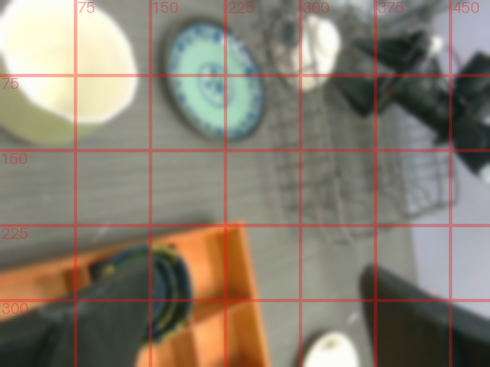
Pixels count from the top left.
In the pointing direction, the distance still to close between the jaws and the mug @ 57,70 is 19.7 cm.
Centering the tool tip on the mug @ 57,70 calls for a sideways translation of 16.3 cm to the left.
